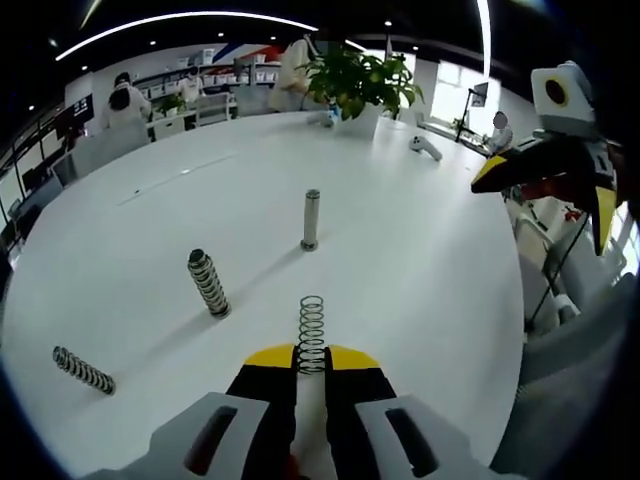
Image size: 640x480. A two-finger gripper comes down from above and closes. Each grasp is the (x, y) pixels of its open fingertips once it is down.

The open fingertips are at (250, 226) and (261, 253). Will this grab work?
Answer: No

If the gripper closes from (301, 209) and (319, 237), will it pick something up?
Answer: Yes

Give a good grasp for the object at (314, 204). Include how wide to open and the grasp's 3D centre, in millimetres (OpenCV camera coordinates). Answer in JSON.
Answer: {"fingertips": [[292, 220], [329, 223]], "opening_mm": 34, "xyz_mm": [-4, -24, 189]}

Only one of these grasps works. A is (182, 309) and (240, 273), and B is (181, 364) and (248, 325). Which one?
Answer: A

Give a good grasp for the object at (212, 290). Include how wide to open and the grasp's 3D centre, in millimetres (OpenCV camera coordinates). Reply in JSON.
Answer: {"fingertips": [[182, 287], [240, 291]], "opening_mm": 44, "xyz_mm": [-69, 27, 125]}

